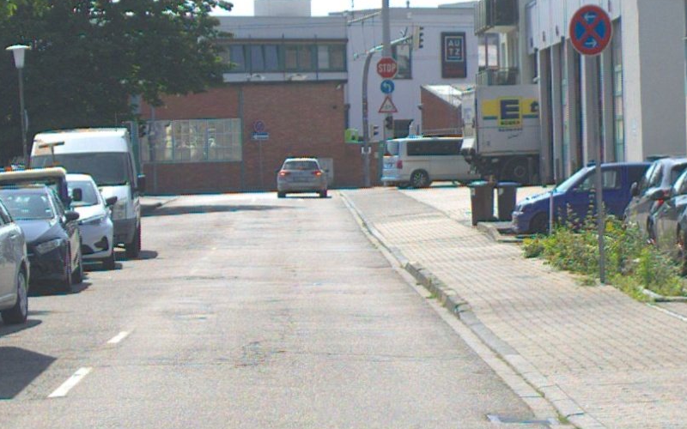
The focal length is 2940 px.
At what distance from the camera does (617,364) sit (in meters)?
22.8

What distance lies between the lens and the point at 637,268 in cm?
3468

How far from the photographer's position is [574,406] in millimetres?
19858

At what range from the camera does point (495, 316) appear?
99.6 ft

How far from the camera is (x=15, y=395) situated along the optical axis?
70.7 feet

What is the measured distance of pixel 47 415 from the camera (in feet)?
64.2

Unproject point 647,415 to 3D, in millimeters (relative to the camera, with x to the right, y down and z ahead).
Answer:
(1953, 1283, 18886)

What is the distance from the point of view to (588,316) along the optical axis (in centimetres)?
2924

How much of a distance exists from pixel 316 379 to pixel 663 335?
4.55 meters

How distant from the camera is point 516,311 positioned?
100 feet

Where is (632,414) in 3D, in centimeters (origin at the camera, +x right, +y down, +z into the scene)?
(185, 128, 1885)

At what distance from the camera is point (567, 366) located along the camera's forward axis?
22.9 metres

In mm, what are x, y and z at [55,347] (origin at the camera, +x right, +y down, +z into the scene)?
(-2638, 1207, 26941)
